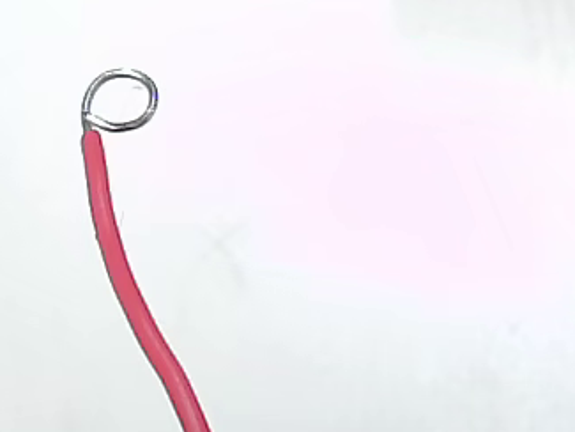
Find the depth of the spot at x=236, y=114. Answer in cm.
About 27.2 cm.

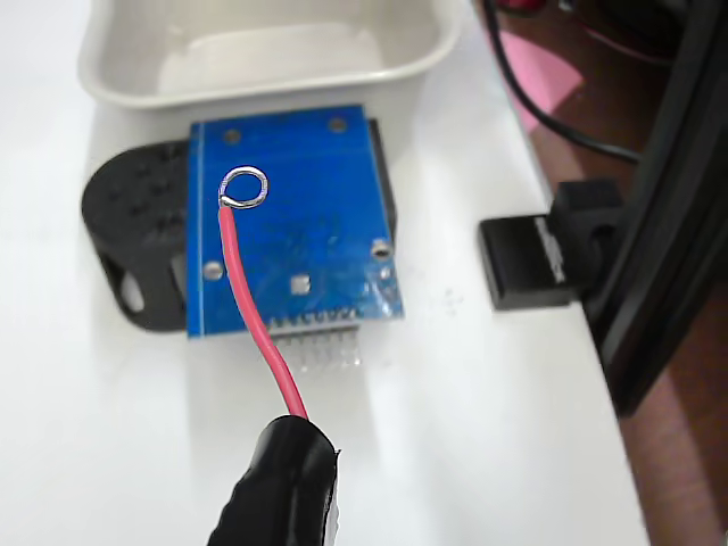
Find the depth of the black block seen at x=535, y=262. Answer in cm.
About 41.2 cm.

